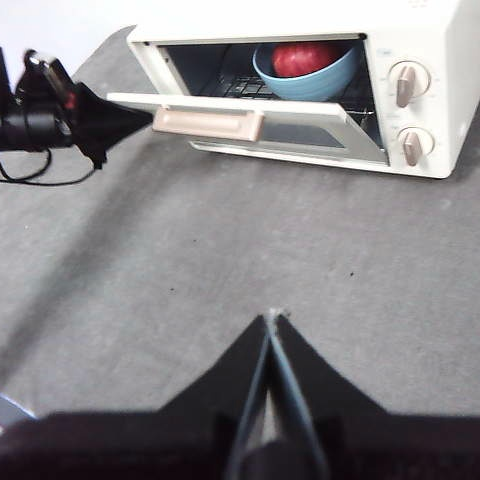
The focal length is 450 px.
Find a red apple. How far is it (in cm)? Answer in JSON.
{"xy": [303, 56], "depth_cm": 44.5}
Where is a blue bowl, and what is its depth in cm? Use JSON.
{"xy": [309, 79], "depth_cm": 44.1}
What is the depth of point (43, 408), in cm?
50.7
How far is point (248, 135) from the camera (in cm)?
46.1
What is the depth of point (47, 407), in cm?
50.6
